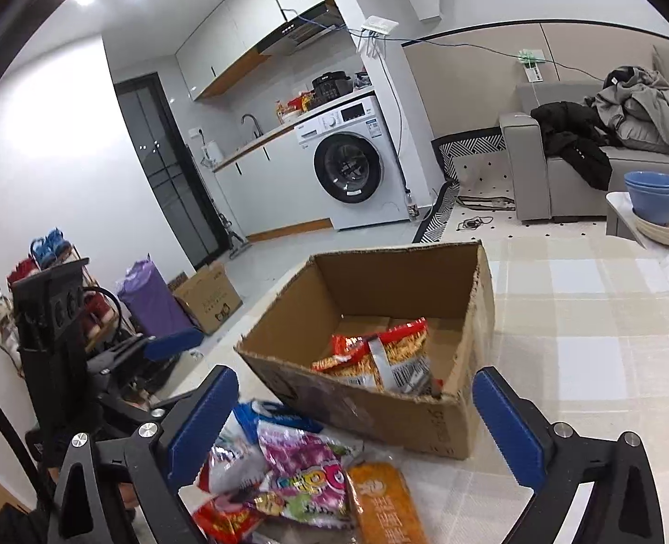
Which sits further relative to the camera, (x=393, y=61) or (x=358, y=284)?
(x=393, y=61)

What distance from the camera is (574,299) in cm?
26.9

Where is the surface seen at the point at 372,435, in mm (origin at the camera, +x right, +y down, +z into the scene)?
(33, 146, 226)

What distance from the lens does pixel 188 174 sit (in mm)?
2695

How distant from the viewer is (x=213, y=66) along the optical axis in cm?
219.7

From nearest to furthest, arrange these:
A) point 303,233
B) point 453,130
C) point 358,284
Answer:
1. point 358,284
2. point 453,130
3. point 303,233

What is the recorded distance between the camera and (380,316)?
1.249 feet

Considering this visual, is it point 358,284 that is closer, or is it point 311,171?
point 358,284

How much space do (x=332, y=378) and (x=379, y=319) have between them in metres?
0.205

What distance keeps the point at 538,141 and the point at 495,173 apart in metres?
0.962

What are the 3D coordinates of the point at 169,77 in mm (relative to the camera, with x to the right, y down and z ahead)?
(-1900, -2204, 2262)

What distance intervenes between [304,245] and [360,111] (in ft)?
3.991

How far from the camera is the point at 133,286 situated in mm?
1380

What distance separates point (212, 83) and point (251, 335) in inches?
124.66

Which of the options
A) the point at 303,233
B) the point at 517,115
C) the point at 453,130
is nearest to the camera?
the point at 517,115

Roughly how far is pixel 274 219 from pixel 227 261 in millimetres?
723

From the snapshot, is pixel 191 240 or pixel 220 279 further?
pixel 191 240

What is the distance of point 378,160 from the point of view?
6.226ft

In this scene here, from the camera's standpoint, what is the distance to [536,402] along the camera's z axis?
196mm

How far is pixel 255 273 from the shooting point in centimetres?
234.5

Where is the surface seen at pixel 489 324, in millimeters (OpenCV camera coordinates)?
(152, 50, 249)

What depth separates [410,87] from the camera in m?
1.800

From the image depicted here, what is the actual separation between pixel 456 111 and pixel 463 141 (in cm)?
26.2
